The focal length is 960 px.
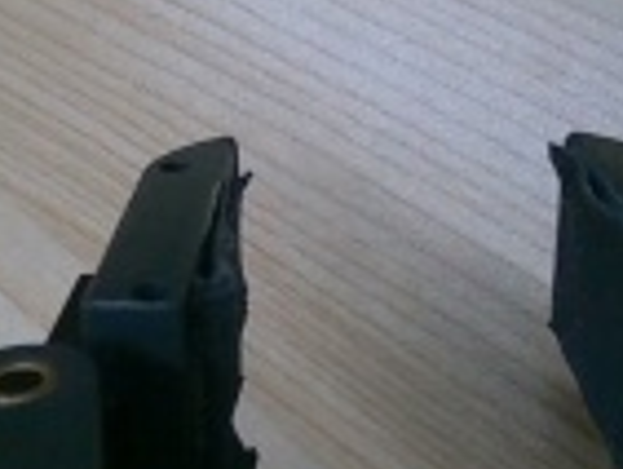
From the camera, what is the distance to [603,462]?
0.12 meters

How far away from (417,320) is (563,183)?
38 millimetres

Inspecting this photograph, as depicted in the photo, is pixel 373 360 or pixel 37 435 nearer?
pixel 37 435

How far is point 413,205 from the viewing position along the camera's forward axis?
133 millimetres

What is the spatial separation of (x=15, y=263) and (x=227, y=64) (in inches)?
1.72

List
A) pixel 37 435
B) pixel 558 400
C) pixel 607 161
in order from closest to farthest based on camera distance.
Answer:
pixel 37 435 → pixel 607 161 → pixel 558 400

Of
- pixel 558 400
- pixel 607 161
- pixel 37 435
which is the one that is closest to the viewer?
pixel 37 435

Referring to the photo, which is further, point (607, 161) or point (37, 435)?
point (607, 161)

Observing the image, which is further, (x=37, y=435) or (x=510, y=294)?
(x=510, y=294)

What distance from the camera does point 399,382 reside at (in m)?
0.13

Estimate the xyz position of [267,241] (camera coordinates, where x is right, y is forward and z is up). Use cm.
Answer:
(-0.6, 13.6, -0.1)

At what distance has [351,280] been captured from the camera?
0.13m

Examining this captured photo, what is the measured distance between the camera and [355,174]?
0.448ft

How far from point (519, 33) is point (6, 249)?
82 mm

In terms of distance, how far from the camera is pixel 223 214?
0.296 ft

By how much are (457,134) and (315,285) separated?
0.03 m

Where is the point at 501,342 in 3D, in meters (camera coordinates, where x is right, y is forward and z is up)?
(0.024, 0.125, -0.014)

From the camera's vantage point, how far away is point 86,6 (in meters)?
0.16

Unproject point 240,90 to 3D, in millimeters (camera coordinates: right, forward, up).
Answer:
(-11, 145, 22)

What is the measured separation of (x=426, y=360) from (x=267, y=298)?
0.02 metres

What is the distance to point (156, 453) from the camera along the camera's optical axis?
0.249ft

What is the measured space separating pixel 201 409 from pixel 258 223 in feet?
0.20

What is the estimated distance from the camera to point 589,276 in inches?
3.55
